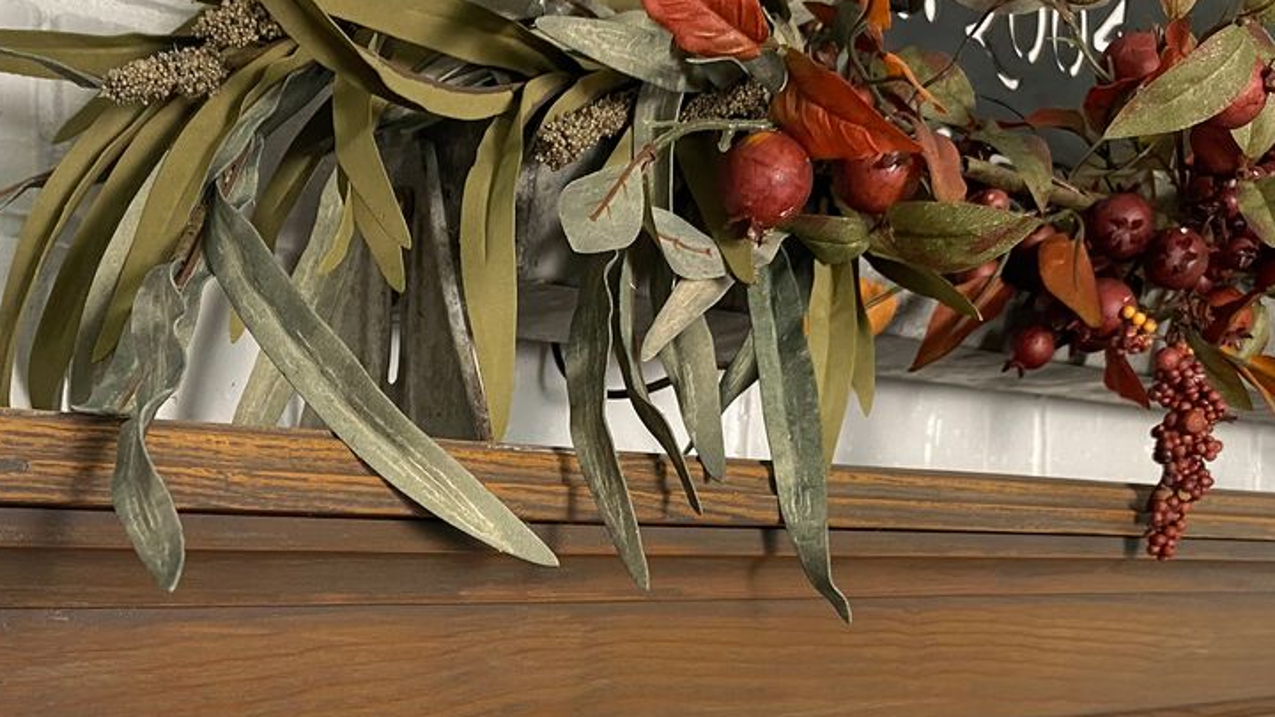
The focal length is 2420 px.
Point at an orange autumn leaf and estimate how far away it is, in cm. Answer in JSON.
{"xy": [834, 115], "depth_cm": 74.2}
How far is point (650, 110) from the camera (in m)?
0.760
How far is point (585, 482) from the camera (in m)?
0.725
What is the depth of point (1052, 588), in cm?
90.9
